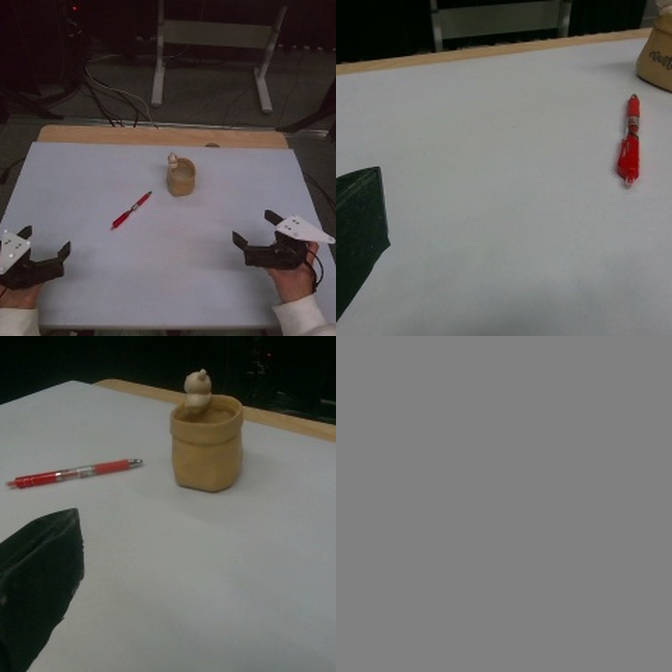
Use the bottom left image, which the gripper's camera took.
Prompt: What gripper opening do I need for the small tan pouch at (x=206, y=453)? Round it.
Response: 3 inches

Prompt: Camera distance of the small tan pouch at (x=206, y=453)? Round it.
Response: 11 inches

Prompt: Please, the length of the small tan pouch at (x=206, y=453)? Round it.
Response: 5 inches

